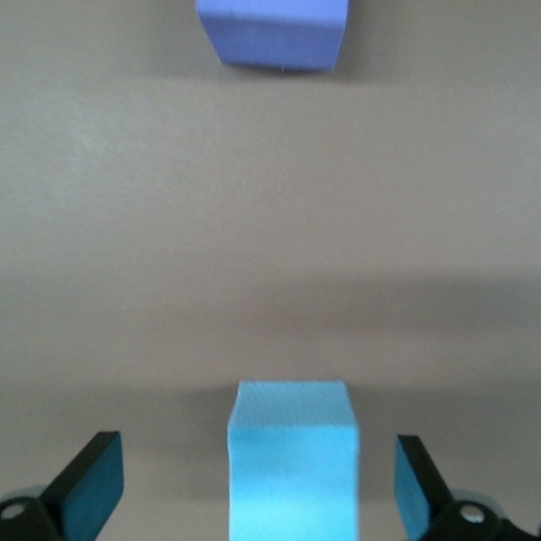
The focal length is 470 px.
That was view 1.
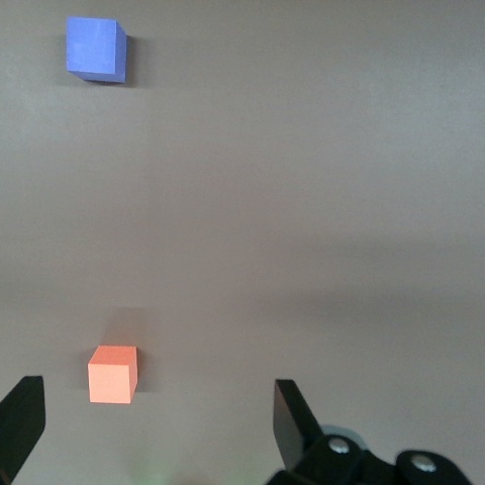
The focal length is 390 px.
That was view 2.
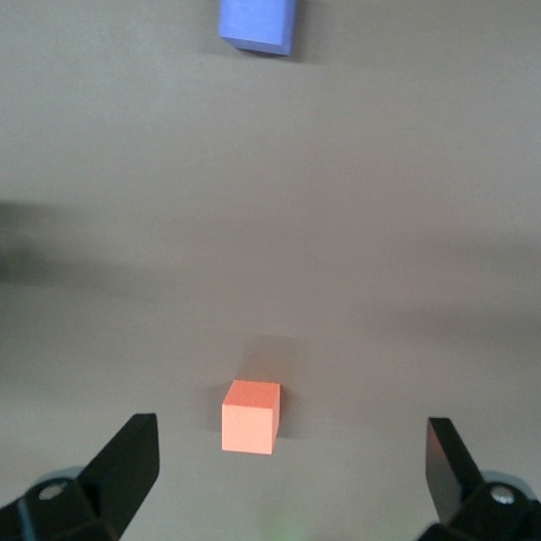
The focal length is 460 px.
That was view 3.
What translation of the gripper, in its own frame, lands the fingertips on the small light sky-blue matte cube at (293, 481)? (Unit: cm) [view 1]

1.1 to the right, 3.8 down, 4.2 forward

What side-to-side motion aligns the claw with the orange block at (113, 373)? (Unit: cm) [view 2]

9.4 to the left

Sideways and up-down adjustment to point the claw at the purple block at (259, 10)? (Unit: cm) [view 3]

4.8 to the left, 25.6 up

